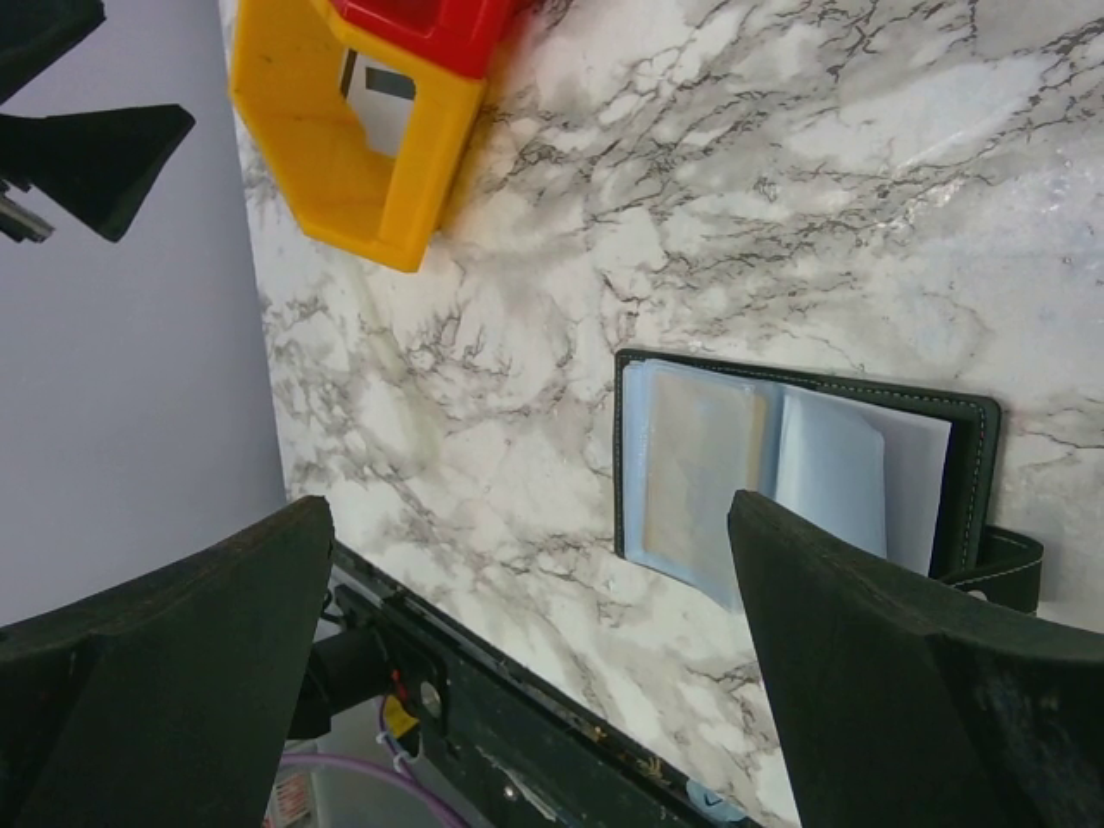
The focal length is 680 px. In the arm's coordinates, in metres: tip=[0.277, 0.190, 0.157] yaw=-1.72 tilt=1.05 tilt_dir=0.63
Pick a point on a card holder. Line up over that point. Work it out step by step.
Card holder: at (984, 559)
Spot straight below the gripper: (839, 420)
Offset right in the picture ≈ 0.046 m
Offset up in the picture ≈ -0.038 m
Picture right, in the arm's axes = (cos(yaw), sin(yaw)) = (cos(-1.72), sin(-1.72)) = (-0.149, -0.989)
Picture up, in the arm's axes = (-sin(yaw), cos(yaw)) = (0.989, -0.149)
Move = offset right × picture right + offset up × picture up = 0.046 × (-0.149, -0.989) + (-0.038) × (0.989, -0.149) = (-0.044, -0.040) m
Target = tip + move = (0.277, 0.190) + (-0.044, -0.040) = (0.233, 0.150) m
Length of the move = √((-0.044)² + (-0.040)²) = 0.059 m
Lined up before moving (within 0.02 m)? 0.059 ≥ 0.02, so no
